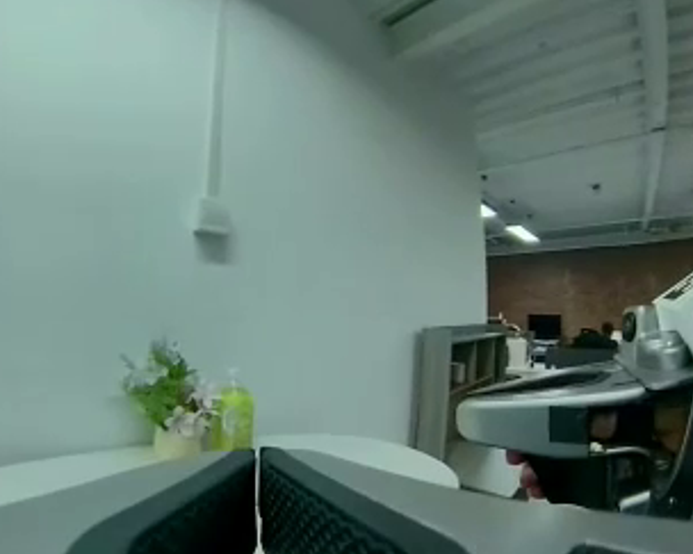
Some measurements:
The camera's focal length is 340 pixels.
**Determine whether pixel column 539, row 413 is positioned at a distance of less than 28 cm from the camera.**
Yes

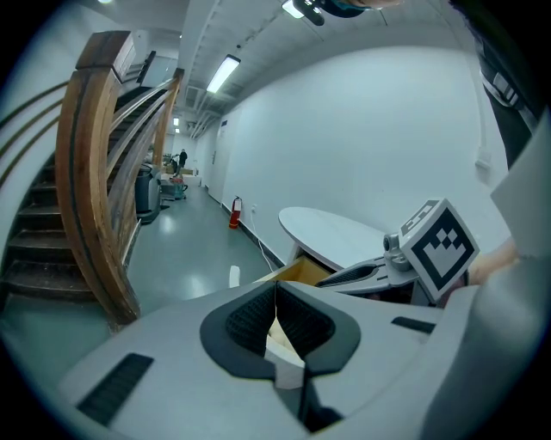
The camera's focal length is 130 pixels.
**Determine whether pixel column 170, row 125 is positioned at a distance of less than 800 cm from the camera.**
Yes

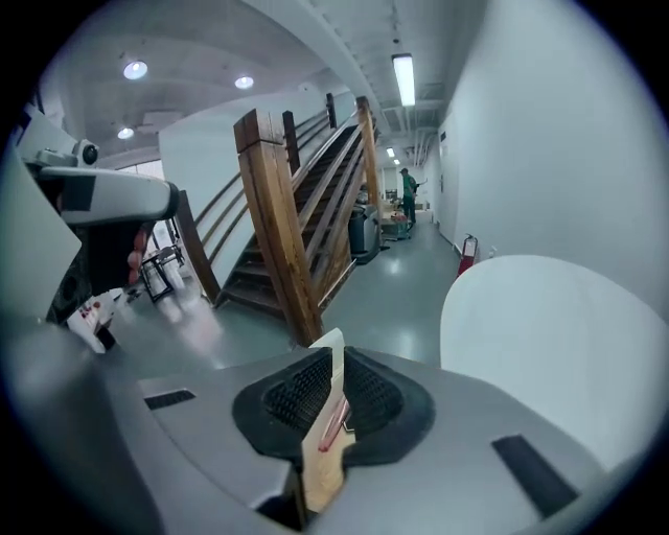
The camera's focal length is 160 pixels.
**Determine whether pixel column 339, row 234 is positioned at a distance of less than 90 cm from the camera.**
No

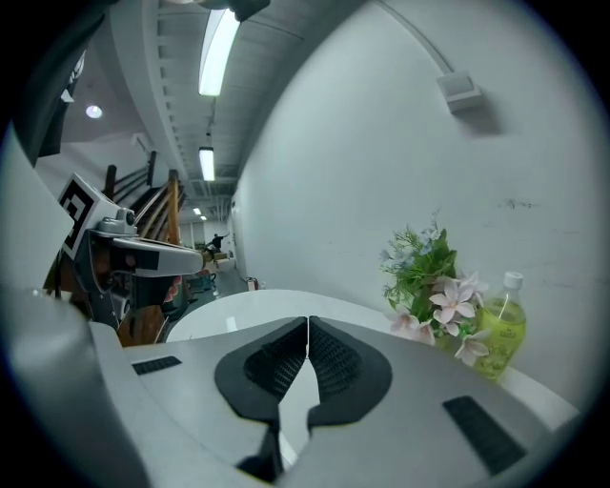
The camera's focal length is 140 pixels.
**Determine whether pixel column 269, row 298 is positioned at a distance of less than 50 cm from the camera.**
No

